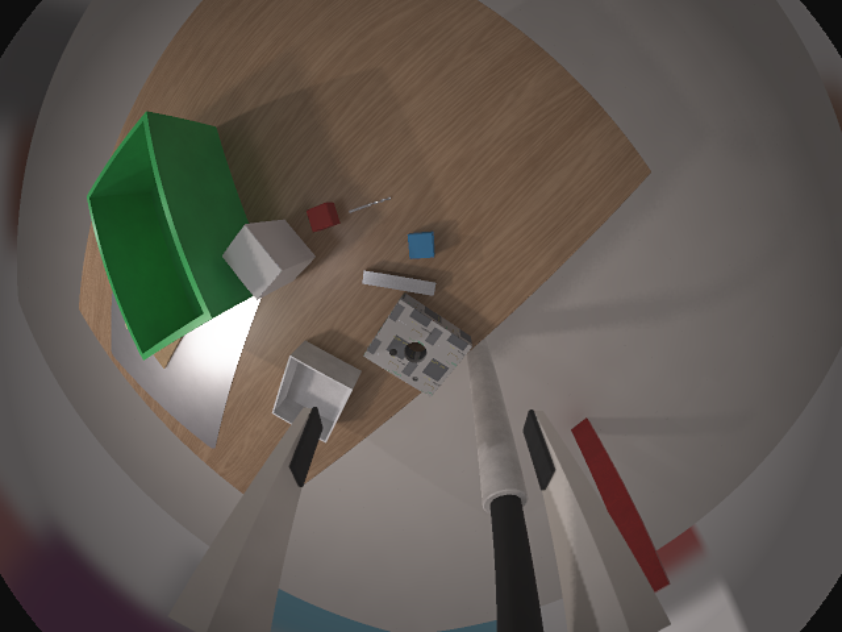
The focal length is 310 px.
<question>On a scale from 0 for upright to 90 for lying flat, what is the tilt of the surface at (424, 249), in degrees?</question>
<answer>90</answer>
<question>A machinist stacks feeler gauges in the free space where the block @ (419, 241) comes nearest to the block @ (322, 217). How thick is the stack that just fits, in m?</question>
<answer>0.091</answer>
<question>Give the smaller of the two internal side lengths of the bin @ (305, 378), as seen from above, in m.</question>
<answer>0.092</answer>
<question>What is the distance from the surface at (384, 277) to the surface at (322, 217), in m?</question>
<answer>0.106</answer>
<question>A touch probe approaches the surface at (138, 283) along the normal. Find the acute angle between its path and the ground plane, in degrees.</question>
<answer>0</answer>
